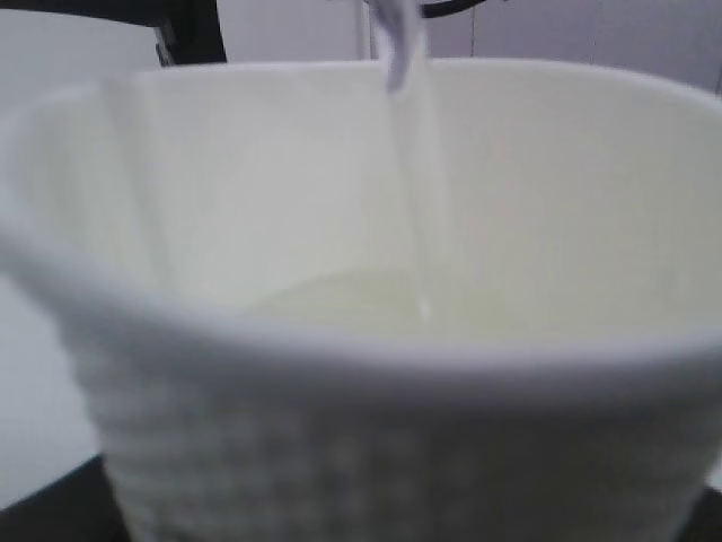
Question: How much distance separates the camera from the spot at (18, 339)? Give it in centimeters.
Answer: 42.9 cm.

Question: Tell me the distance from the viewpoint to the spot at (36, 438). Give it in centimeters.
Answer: 34.1 cm.

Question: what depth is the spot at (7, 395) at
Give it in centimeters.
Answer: 37.5 cm.

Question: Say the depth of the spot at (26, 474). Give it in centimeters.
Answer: 31.8 cm.

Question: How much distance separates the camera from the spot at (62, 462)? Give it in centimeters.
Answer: 32.4 cm.

